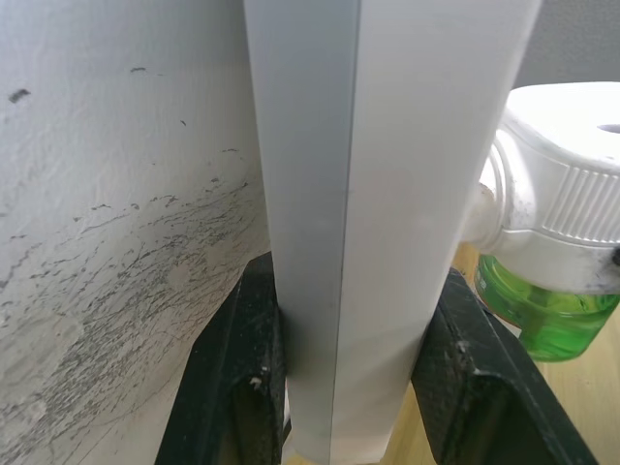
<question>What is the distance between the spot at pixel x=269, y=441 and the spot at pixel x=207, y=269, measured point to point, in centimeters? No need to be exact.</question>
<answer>Somewhere around 6 cm.</answer>
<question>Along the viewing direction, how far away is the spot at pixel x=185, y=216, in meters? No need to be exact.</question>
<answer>It's about 0.10 m away.</answer>
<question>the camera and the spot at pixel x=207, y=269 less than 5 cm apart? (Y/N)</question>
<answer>N</answer>
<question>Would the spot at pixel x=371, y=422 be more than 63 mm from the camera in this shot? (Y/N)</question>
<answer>Y</answer>
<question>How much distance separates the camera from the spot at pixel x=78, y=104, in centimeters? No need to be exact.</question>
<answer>Somewhere near 7 cm.</answer>
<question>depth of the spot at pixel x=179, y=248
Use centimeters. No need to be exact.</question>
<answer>10 cm, roughly.</answer>
